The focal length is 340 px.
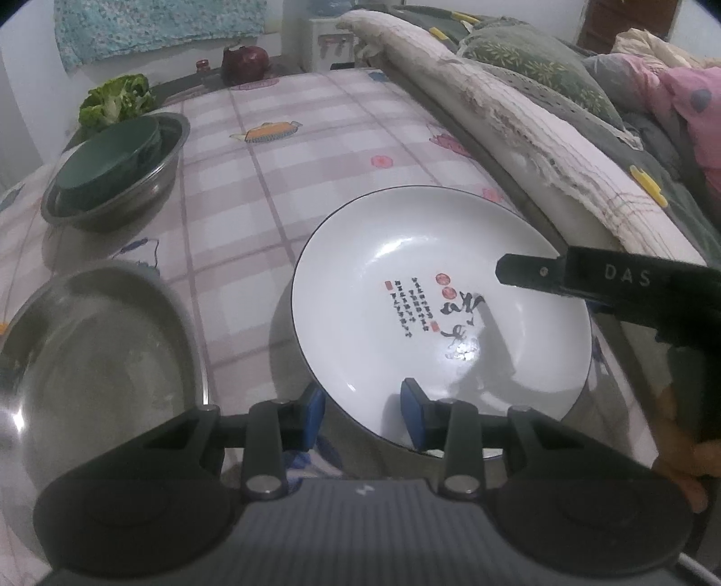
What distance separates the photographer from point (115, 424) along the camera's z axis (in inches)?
6.14

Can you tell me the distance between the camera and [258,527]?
47 mm

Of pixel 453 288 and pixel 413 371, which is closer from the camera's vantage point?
pixel 413 371

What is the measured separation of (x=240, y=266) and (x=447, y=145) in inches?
10.19

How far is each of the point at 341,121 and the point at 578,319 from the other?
12.42 inches

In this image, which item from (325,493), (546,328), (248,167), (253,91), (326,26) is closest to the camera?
(325,493)

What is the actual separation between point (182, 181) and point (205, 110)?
175 mm

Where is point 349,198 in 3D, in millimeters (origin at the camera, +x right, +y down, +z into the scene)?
(-12, -90, 267)

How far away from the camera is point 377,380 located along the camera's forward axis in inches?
6.84

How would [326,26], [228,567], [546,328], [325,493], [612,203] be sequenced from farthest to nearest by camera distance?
[326,26]
[612,203]
[546,328]
[325,493]
[228,567]

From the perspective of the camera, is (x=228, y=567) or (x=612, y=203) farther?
(x=612, y=203)

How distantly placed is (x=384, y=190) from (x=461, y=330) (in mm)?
104

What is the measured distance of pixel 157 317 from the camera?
17.3 centimetres

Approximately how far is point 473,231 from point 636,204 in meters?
0.189

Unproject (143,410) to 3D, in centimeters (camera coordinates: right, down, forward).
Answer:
(-13.2, 6.2, 16.4)

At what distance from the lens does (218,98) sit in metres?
0.384

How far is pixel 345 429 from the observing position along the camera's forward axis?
0.171 metres

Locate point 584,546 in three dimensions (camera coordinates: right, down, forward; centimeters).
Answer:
(3.6, 3.9, 3.6)

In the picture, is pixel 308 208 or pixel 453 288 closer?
pixel 453 288

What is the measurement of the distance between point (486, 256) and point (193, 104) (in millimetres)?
449

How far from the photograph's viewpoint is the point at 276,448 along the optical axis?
0.074m

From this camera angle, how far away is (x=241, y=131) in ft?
1.068

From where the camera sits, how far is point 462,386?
182 mm
